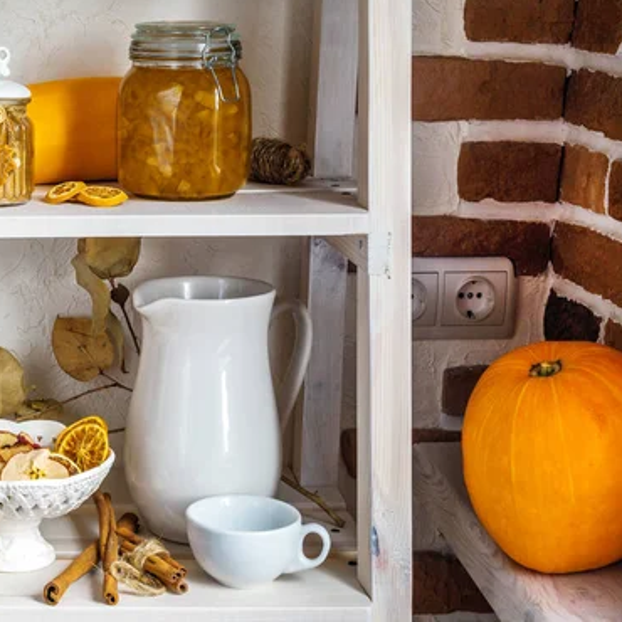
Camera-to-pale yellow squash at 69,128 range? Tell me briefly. It's 5.8 feet away.
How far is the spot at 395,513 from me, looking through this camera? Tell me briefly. It's roughly 5.4 feet from the lens.
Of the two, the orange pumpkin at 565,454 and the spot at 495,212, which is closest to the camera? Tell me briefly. Pretty sure it's the orange pumpkin at 565,454.
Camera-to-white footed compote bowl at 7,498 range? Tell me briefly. About 5.4 feet.
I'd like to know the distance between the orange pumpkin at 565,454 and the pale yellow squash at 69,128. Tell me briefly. That's roughly 1.7 feet.
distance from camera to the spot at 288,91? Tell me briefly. Its depth is about 6.2 feet.
